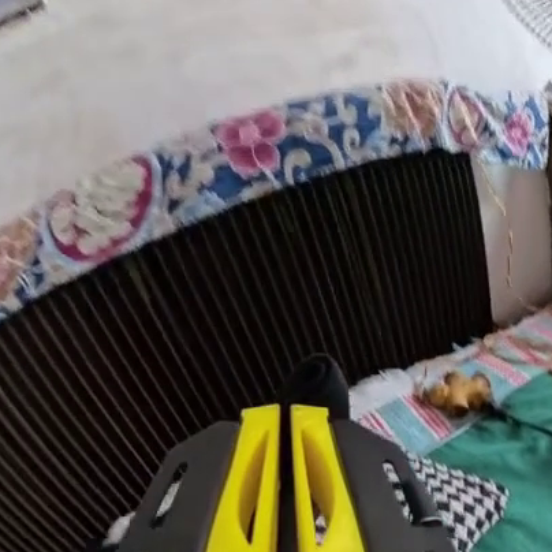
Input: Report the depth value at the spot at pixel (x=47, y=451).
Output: About 54.2 cm.
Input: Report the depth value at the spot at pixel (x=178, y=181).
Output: About 57.0 cm.
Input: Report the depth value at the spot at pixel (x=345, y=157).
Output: About 66.0 cm.
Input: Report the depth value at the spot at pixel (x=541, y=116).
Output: About 89.1 cm.
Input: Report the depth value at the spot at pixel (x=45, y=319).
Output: About 53.3 cm.
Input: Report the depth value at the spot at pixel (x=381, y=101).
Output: About 67.9 cm.
